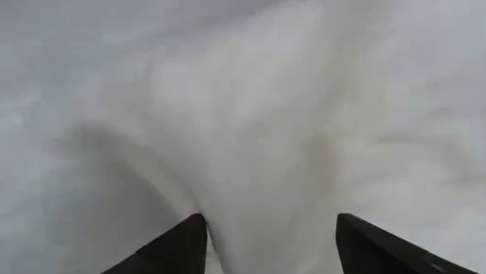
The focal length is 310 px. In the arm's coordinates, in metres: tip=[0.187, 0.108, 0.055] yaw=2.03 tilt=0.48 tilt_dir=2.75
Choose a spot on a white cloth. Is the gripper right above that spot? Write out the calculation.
White cloth: at (263, 192)
Going straight down, the gripper lands at: (227, 210)
Gap right in the image ≈ 0.020 m
Gap up in the image ≈ 0.008 m
Image right, in the arm's axes = (cos(yaw), sin(yaw)) = (cos(2.03), sin(2.03)) = (-0.443, 0.896)
Image up, in the arm's axes = (-sin(yaw), cos(yaw)) = (-0.896, -0.443)
Move = gap right × image right + gap up × image up = 0.020 × (-0.443, 0.896) + 0.008 × (-0.896, -0.443) = (-0.016, 0.014) m
Target = tip + move = (0.187, 0.108) + (-0.016, 0.014) = (0.171, 0.122) m
Length of the move = √((-0.016)² + 0.014²) = 0.021 m
Lined up (within 0.02 m)? 0.021 ≥ 0.02, so no
